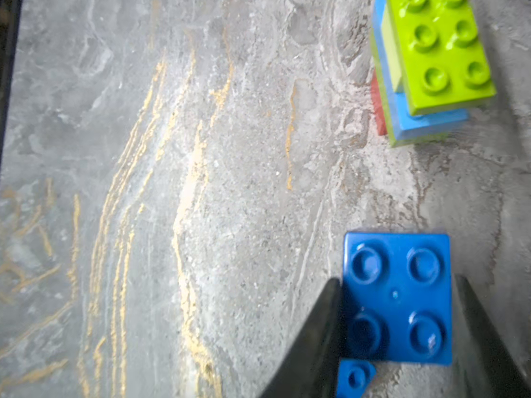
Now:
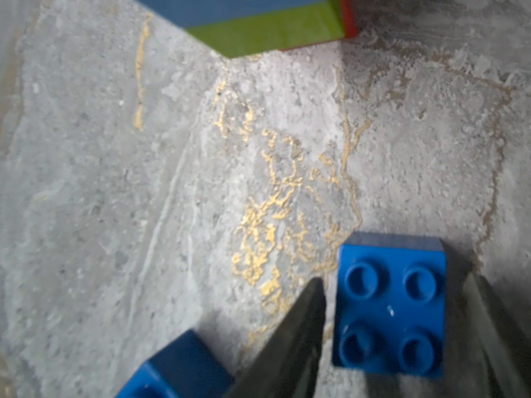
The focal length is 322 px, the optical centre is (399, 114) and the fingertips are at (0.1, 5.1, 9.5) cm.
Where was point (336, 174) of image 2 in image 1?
[414, 215]
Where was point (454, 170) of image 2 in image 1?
[478, 211]
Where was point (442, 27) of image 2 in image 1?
[466, 130]
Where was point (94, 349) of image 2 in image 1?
[269, 334]
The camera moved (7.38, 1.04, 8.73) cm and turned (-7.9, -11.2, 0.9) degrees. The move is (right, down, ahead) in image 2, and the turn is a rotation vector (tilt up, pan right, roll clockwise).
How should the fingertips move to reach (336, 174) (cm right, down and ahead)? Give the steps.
In image 1: (414, 215)
Lens distortion: small
With the camera's turn undone = (414, 215) rotated by (7.9, 11.2, -0.9) degrees = (478, 169)
Disparity in x = 478 - 336 = 142 px
Pixels from centre = 478 - 399 = 79 px
Depth = (focal length * move right - pixels from centre * move ahead) / disparity = (322 * 7.38 - 79 * 8.73) / 142 = (2376.36 - 689.67) / 142 = 1686.69 / 142 = 11.9 cm
Right of the camera = (x - centre x) * depth / focal length = (336 - 399) * 11.9 / 322 = -2.3 cm
Down from the camera = (y - centre y) * depth / focal length = (174 - 114) * 11.9 / 322 = 2.2 cm
Offset = (right, down, depth) - fingertips = (-2.3, 2.2, 11.9) - (0.1, 5.1, 9.5) = (-2.4, -2.9, 2.4) cm
Between the fingers? no
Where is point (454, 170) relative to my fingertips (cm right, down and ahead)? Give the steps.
In image 1: (478, 211)
Lens distortion: small
With the camera's turn undone = (478, 211) rotated by (7.9, 11.2, -0.9) degrees = (547, 167)
Disparity in x = 547 - 454 = 93 px
Pixels from centre = 547 - 399 = 148 px
Depth = (focal length * move right - pixels from centre * move ahead) / disparity = (322 * 7.38 - 148 * 8.73) / 93 = (2376.36 - 1292.04) / 93 = 1084.32 / 93 = 11.7 cm
Right of the camera = (x - centre x) * depth / focal length = (454 - 399) * 11.7 / 322 = 2.0 cm
Down from the camera = (y - centre y) * depth / focal length = (170 - 114) * 11.7 / 322 = 2.0 cm
Offset = (right, down, depth) - fingertips = (2.0, 2.0, 11.7) - (0.1, 5.1, 9.5) = (1.9, -3.1, 2.2) cm
Between the fingers? no
